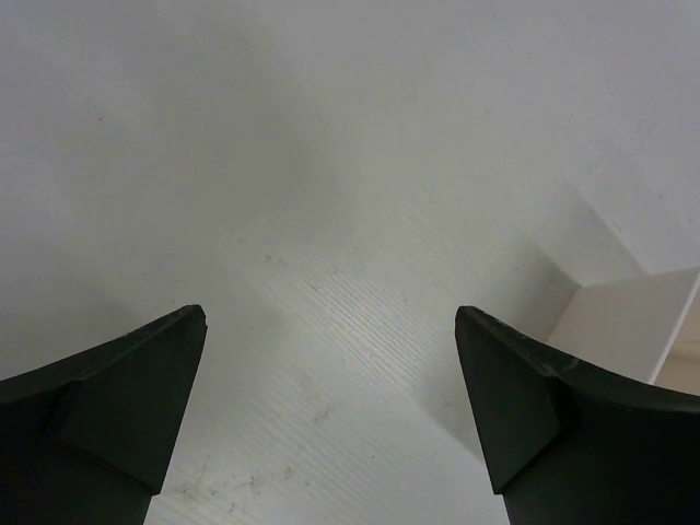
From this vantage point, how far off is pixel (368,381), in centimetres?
25.6 centimetres

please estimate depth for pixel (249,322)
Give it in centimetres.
23.2 centimetres

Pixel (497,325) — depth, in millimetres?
122 millimetres

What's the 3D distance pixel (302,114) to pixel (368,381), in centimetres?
16.3 centimetres

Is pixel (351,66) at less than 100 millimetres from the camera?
nope

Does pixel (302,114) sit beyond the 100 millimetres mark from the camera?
yep

